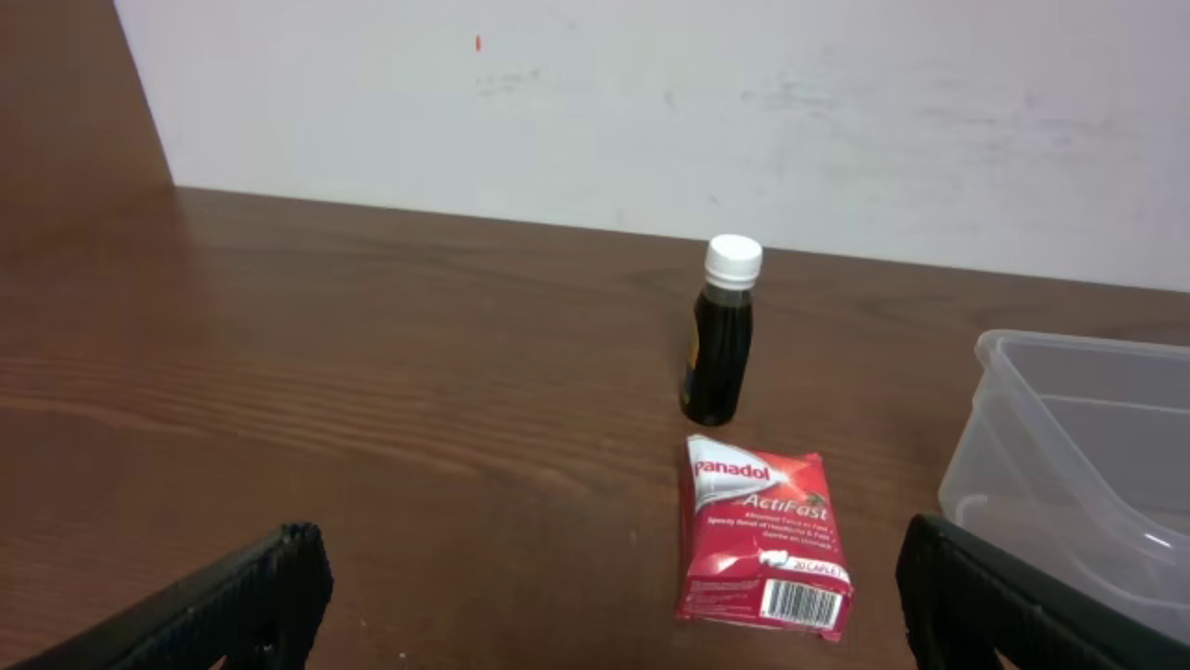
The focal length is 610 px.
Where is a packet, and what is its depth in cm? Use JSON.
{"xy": [766, 579], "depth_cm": 24.9}
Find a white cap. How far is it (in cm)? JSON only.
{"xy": [733, 252], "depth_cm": 31.9}
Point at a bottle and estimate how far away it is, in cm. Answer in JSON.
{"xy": [720, 341], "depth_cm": 33.9}
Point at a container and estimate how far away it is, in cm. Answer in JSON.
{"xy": [1068, 475], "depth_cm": 22.3}
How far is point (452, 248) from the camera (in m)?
0.564
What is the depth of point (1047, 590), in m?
0.065
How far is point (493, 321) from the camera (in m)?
0.462
